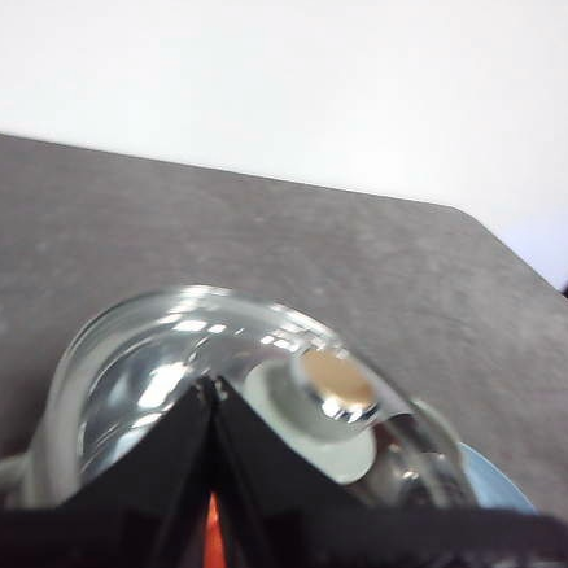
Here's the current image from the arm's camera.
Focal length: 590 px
(1) how much to nudge the hand left or right for the lid located at 162,380
Solution: left: 0.029 m
(2) What's the approach-axis offset to the lid located at 162,380 from the fingertips?
Solution: 0.194 m
